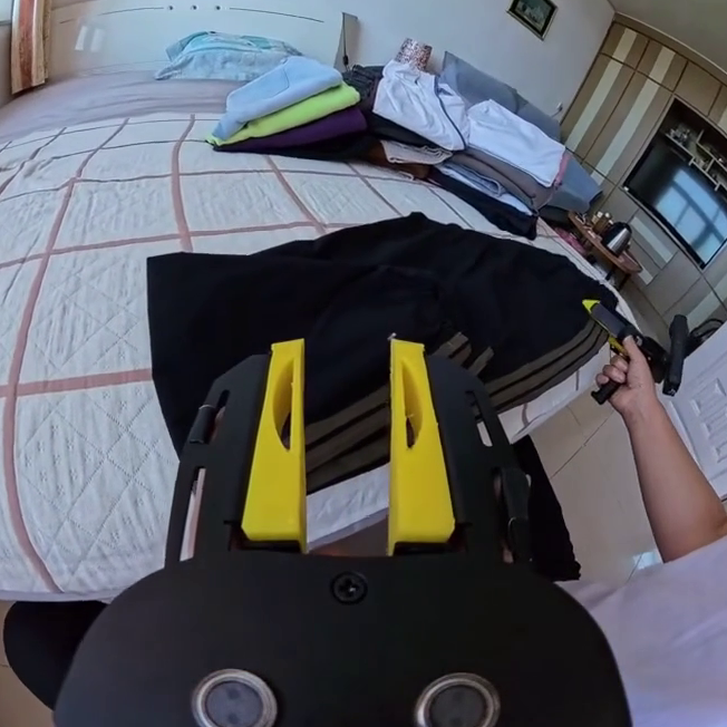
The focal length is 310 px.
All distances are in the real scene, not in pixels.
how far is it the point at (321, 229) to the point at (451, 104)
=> The distance from the point at (321, 229) to the point at (451, 104) is 71.9 centimetres.
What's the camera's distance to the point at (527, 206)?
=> From where the picture was taken, the point at (527, 206) is about 84.1 centimetres away.
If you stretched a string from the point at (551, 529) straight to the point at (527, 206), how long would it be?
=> The Euclidean distance from the point at (551, 529) to the point at (527, 206) measures 88.7 centimetres.
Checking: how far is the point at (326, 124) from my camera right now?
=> Looking through the camera, the point at (326, 124) is about 65.8 centimetres away.
